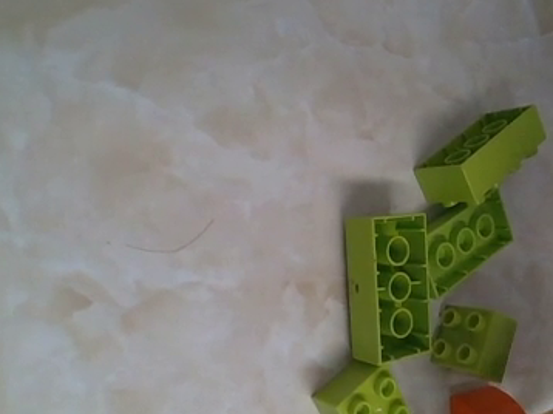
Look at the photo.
Checking: how far is the green bricks seen at (388, 278) from my camera right now? (Unit: millimetres) A rough figure will do.
Answer:
260 millimeters
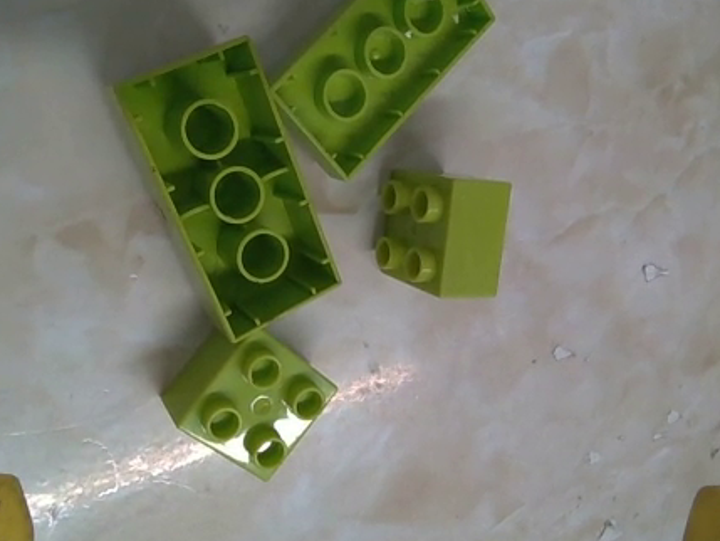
Checking: how far is the bench seen at (700, 118) from my camera right now? (Unit: millimetres) A rough figure will do.
Answer:
255 millimeters
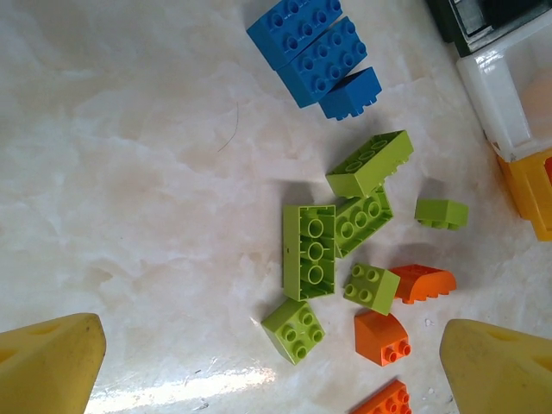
Checking: how far is the point at (267, 184) from my camera right now? (Unit: millimetres) A rough figure will do.
Answer:
236 millimeters
